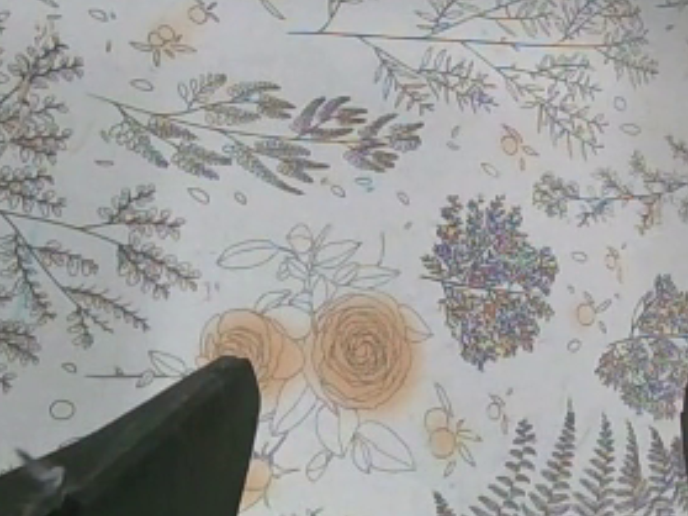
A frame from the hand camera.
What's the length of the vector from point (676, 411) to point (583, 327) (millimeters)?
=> 60 mm
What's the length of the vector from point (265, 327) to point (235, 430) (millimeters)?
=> 165 mm
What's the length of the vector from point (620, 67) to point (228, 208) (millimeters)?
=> 183 mm
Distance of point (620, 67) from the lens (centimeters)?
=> 39.1 cm
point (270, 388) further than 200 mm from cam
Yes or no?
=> yes
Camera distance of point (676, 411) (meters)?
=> 0.381 m
